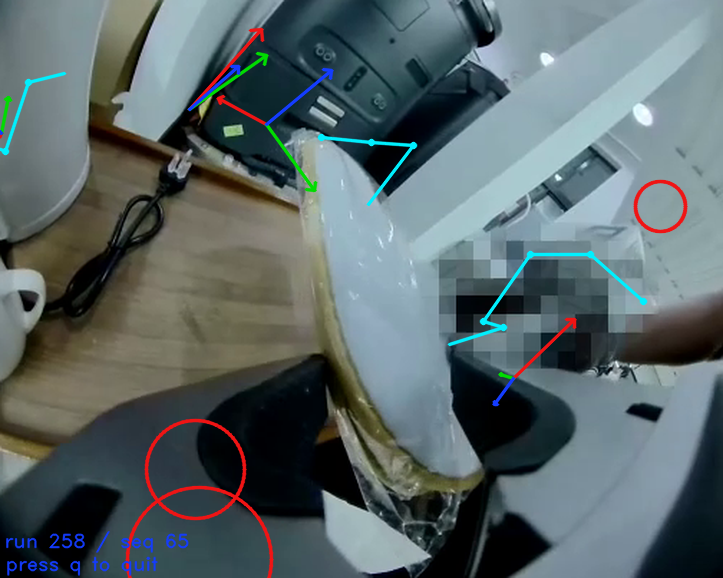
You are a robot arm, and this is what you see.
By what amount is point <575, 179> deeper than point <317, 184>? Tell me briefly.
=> 3459 mm behind.
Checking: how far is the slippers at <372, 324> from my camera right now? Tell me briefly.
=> Estimated at 99 mm.
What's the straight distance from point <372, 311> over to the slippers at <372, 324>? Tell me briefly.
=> Approximately 6 mm.
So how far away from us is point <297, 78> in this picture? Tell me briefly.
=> Estimated at 417 mm.
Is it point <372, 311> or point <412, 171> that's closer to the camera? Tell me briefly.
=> Going with point <372, 311>.
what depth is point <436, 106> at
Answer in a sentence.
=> Its depth is about 748 mm.
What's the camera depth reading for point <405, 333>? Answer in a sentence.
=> I'd estimate 103 mm.
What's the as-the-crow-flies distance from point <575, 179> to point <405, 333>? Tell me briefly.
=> approx 7088 mm
